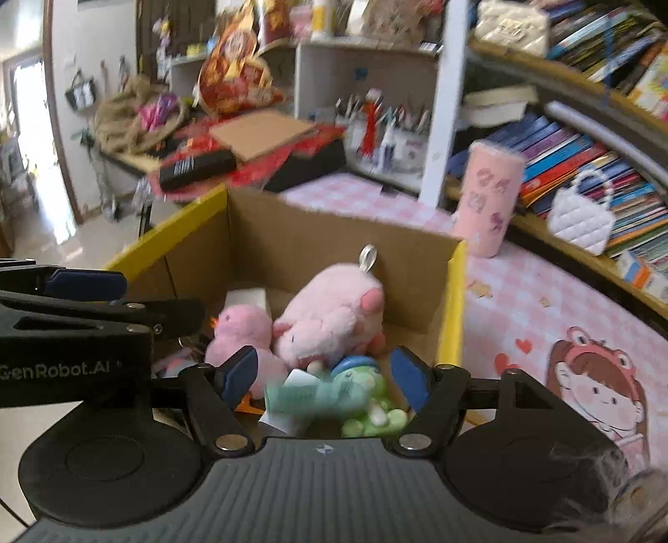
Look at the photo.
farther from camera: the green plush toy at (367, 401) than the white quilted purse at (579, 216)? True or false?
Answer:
false
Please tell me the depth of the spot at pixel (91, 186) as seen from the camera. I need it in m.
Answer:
The camera is 1.88 m from the spot at pixel (91, 186).
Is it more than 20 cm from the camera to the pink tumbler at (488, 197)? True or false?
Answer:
true
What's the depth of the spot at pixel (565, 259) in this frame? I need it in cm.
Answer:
Roughly 44 cm.
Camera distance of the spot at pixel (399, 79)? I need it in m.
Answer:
Around 0.75 m.
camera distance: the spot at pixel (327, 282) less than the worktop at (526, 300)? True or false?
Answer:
true
